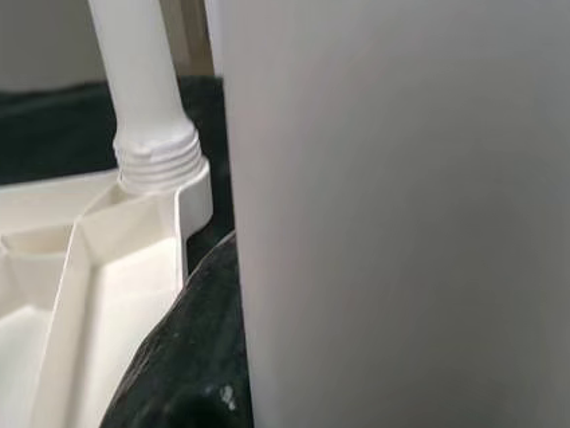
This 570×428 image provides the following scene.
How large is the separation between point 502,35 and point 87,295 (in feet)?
1.022

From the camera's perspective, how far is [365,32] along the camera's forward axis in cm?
4.7

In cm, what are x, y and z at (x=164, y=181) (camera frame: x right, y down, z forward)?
(-7.3, -2.0, 34.0)

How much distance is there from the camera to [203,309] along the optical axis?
6.9 centimetres

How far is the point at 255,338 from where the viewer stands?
0.060 metres

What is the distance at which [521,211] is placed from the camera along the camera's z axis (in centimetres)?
5.1

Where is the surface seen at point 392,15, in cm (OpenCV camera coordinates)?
(0.9, -1.7, 4.6)

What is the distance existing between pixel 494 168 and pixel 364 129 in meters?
0.013

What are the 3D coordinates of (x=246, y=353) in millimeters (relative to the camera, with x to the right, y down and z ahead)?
(-4, 16, 63)

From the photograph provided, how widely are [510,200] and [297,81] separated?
24 mm

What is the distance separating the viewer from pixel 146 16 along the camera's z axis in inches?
12.22

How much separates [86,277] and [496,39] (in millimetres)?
316

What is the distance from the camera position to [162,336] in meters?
0.069

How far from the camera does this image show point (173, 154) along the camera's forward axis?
33.7 centimetres

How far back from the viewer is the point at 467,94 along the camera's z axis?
0.154 ft

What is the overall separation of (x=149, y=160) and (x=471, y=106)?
301 mm

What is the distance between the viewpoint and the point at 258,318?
58 mm
